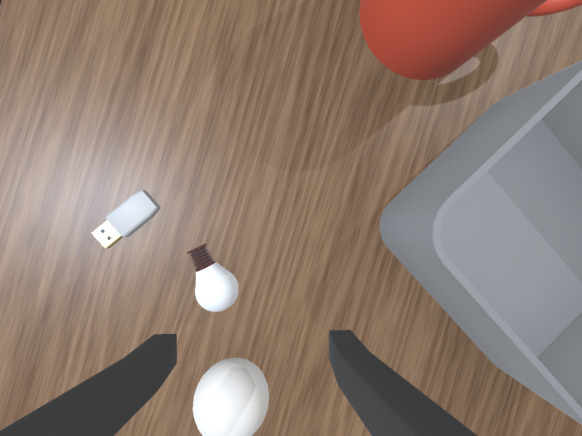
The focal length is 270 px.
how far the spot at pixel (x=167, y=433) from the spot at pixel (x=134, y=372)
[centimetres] A string stretched from the spot at pixel (x=167, y=433) to the spot at pixel (x=134, y=372) would measure 13.0 centimetres.
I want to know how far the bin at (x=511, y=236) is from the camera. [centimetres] Along the camera's viewing axis, the bin at (x=511, y=236) is 17.6 centimetres out.
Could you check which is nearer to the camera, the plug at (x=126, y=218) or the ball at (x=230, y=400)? For the plug at (x=126, y=218) versus the ball at (x=230, y=400), closer to the camera is the ball.
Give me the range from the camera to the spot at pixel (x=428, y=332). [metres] The range from the camera to the spot at pixel (x=428, y=332) is 0.176 metres.
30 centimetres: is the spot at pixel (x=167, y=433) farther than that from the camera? No.
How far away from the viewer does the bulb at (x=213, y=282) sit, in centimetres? The camera sees the bulb at (x=213, y=282) at a depth of 14.4 centimetres.
